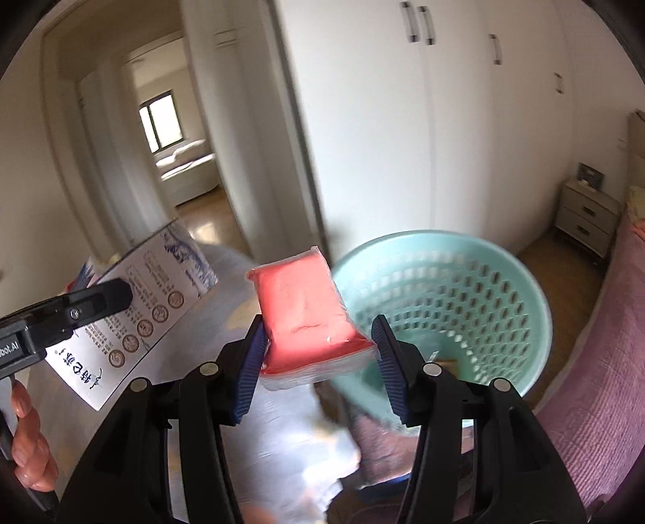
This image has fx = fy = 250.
The scene depth at the basket at (455, 294) is 35 cm.
The estimated depth of the pink packet at (306, 314) from the camera is 11 cm.
From the spot at (502, 306) to the basket at (455, 294) it is 9 cm.
